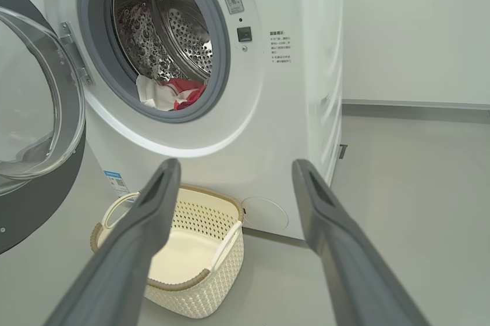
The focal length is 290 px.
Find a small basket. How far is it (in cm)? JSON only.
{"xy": [205, 247], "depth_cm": 71.1}
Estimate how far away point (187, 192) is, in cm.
68.2
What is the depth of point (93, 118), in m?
0.691
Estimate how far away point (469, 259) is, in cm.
56.7
